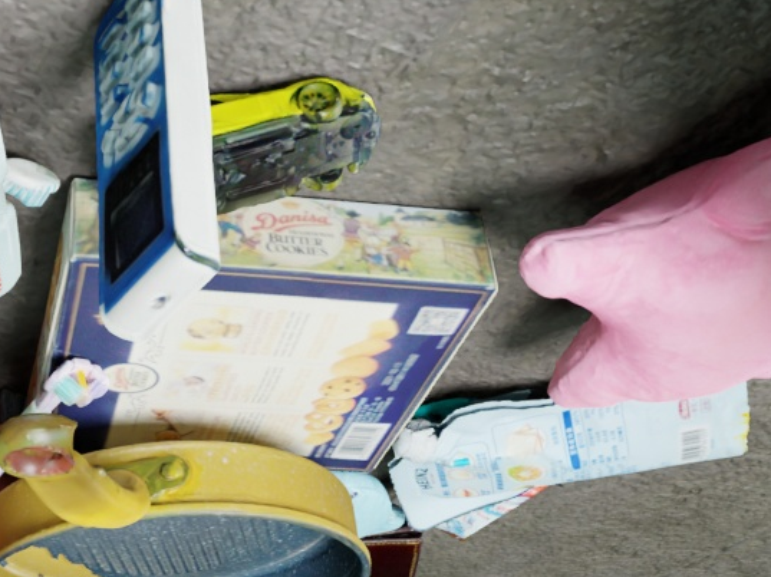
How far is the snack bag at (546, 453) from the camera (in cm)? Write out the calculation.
Opposite edges: (391, 480), (749, 396)
Physical size ≈ 19.9 cm
Size in the image = sqrt((749 - 391)^2 + (480 - 396)^2) = 368 px
Focal length ≈ 1320 px
Depth = focal length * physical size / size in the image = 1320 * 19.9 / 368 = 71.4 cm
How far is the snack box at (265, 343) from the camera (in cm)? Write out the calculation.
Opposite edges: (54, 269), (490, 305)
Physical size ≈ 20.2 cm
Size in the image = sqrt((490 - 54)^2 + (305 - 269)^2) = 437 px
Depth = focal length * physical size / size in the image = 1320 * 20.2 / 437 = 61.0 cm
